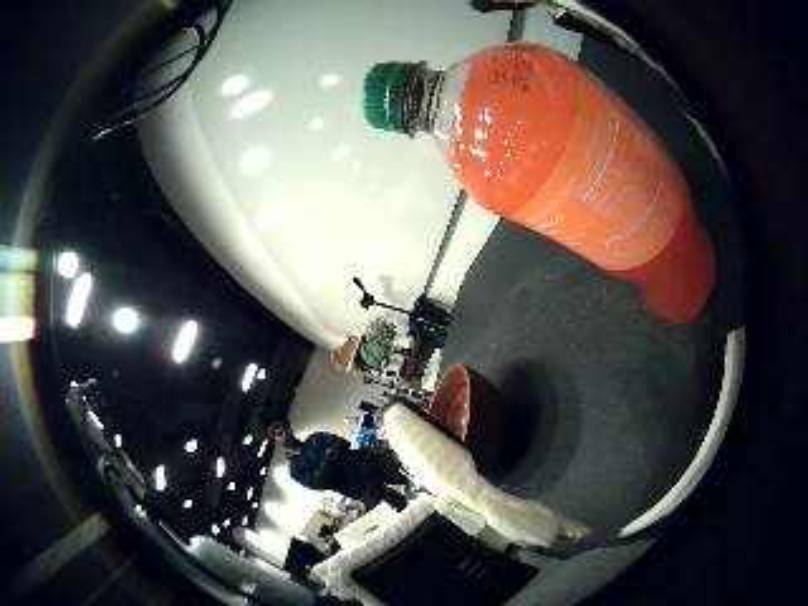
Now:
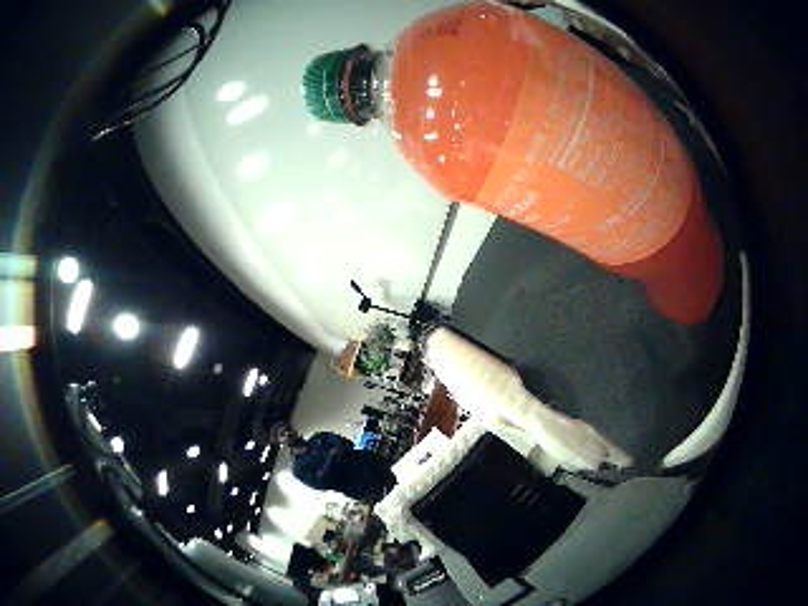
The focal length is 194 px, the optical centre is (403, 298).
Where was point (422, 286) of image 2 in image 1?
[425, 283]
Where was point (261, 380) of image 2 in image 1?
[259, 374]
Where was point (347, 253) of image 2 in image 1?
[349, 250]
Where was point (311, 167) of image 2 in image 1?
[316, 163]
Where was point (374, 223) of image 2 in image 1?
[378, 220]
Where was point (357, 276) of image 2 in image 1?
[359, 273]
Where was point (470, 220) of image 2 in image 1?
[474, 220]
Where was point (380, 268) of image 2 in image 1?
[380, 266]
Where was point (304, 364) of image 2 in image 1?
[302, 360]
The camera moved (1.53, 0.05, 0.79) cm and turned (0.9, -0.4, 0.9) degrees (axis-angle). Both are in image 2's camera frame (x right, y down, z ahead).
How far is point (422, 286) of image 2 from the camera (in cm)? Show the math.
In image 1: (425, 283)
Lens distortion: small
Corrected for the turn = (425, 283) rotated by (-0.9, 0.4, -0.9) degrees = (426, 286)
Parallax in x = 426 − 422 = 4 px, too small to triangulate
Depth ≈ 107.3 cm
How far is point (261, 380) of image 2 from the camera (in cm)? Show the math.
In image 1: (259, 374)
Lens distortion: too large to triangulate
Depth ≈ 387.5 cm
